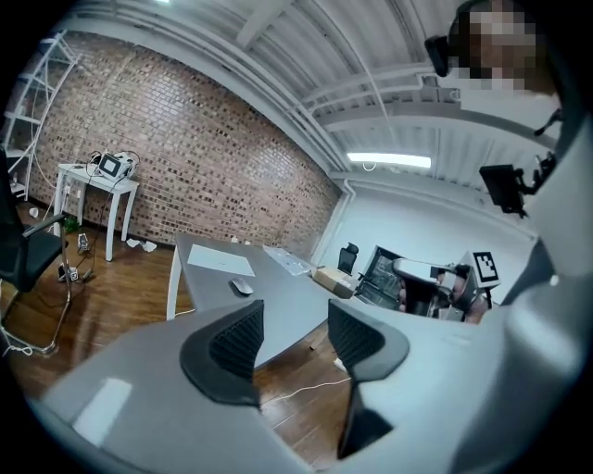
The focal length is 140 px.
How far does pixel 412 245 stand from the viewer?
7.640ft

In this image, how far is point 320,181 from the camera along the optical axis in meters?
2.958

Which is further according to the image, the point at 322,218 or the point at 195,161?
the point at 322,218

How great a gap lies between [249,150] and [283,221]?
1.407 m

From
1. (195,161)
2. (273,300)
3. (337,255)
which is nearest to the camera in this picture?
(273,300)

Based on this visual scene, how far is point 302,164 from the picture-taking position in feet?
8.236

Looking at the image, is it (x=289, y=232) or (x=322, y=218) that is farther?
(x=322, y=218)

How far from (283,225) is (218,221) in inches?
48.78

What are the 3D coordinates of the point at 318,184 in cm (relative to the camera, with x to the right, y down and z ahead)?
(47.2, -112.4, 295.3)

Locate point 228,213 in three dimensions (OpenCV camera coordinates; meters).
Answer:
(-1.035, -0.336, 1.976)

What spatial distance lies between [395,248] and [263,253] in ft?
8.864

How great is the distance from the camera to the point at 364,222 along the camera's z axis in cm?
298.2

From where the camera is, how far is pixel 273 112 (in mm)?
1748

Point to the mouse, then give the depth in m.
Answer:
[242,287], 0.510 m

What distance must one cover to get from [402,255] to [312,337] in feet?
7.592

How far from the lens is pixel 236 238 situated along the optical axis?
2207 mm

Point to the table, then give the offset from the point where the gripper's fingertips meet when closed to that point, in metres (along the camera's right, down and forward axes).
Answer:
(277, 305), offset (-0.085, 0.226, 0.413)

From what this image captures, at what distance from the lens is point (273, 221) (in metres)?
2.562

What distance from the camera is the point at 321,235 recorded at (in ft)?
11.969
